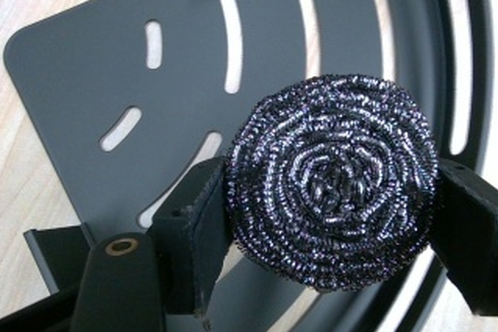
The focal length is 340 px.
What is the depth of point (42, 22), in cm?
16.6
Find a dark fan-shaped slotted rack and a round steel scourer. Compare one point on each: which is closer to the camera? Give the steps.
Dark fan-shaped slotted rack: at (83, 77), depth ~ 16.5 cm
Round steel scourer: at (331, 162), depth ~ 7.0 cm
Compare the depths: 7.0 < 16.5
Answer: round steel scourer
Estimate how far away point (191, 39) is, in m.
0.171
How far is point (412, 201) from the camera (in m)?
0.072
